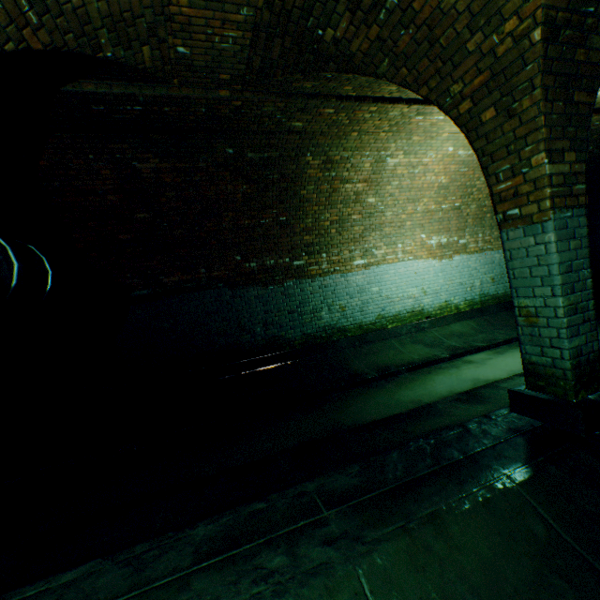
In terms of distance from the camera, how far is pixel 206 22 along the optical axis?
9.91ft

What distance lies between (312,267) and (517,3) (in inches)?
210

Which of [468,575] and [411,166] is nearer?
[468,575]

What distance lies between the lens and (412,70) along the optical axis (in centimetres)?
299

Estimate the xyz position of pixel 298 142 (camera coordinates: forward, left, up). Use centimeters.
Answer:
(557, 3, 292)

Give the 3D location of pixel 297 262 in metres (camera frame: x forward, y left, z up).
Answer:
(7.04, 0.06, 0.89)

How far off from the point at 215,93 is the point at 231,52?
62 centimetres

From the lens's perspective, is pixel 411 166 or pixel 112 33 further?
pixel 411 166

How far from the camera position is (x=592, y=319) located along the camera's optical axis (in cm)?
267

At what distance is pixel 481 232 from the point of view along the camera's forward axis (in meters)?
8.78

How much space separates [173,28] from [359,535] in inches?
184

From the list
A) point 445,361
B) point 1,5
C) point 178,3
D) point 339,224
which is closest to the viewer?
point 1,5

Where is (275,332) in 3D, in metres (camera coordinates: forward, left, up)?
(6.89, 0.57, -0.74)

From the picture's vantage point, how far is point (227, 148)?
5273 mm

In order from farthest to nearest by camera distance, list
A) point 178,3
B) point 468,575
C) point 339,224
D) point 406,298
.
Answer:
point 406,298, point 339,224, point 178,3, point 468,575

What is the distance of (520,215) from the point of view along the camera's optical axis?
2.72m

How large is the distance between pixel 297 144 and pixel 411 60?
9.70ft

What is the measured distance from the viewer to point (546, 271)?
261cm

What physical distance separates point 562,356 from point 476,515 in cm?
162

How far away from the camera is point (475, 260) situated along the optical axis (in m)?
8.76

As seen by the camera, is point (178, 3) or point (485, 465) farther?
point (178, 3)

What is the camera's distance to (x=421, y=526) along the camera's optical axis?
185 centimetres

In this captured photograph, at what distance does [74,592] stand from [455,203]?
376 inches
